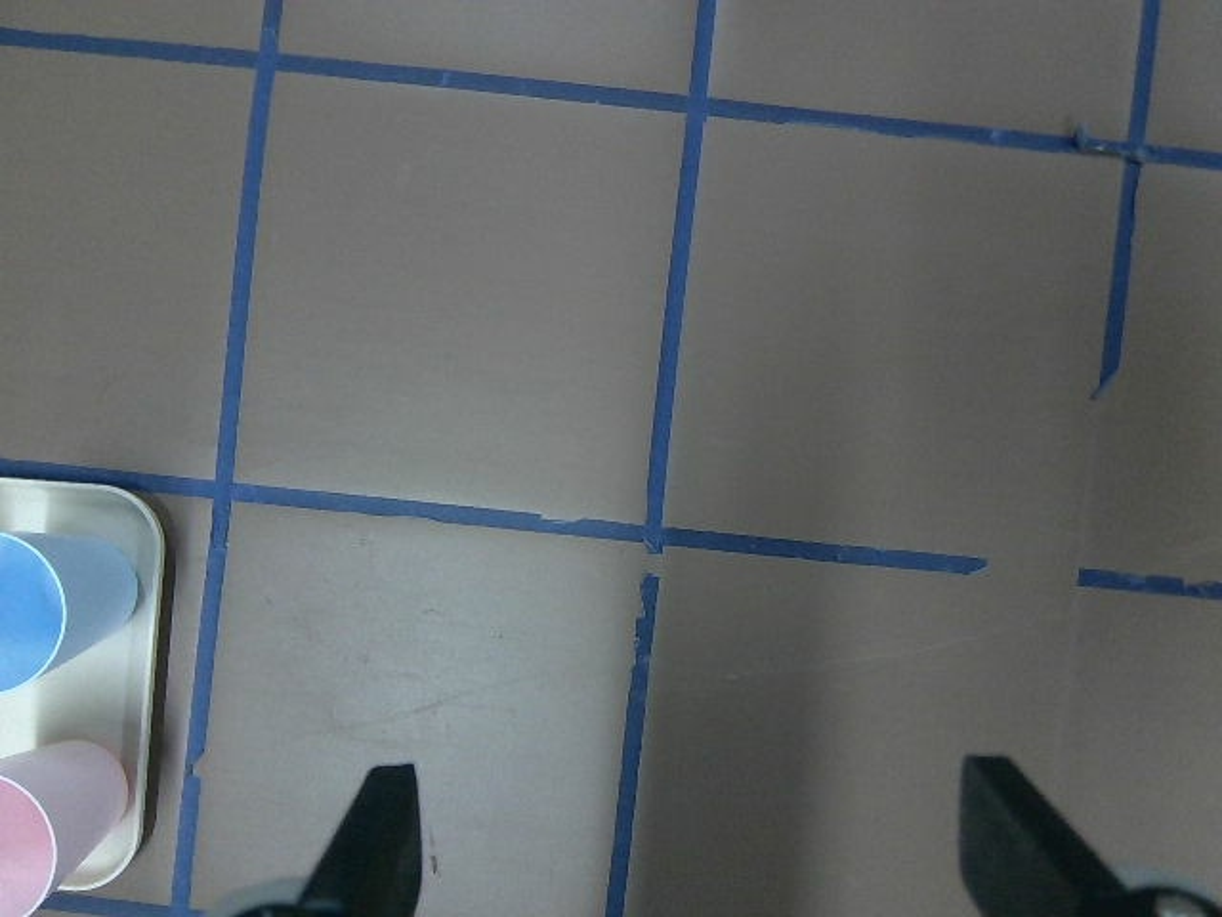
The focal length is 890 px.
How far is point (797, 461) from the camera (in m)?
0.49
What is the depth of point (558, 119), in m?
0.49
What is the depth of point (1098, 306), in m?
0.49
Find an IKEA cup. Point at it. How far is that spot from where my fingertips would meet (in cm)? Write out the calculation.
Where the fingertips would meet: at (685, 779), depth: about 16.0 cm
IKEA cup: at (69, 587), depth: about 41.3 cm
Ahead = object depth - fingertip depth = 41.3 - 16.0 = 25.3 cm
Right of the fingertips: about -26.8 cm
Down from the fingertips: about 0.1 cm
Distance = sqrt(ahead^2 + right^2 + down^2) = sqrt(25.3^2 + (-26.8)^2 + 0.1^2) = 36.9 cm
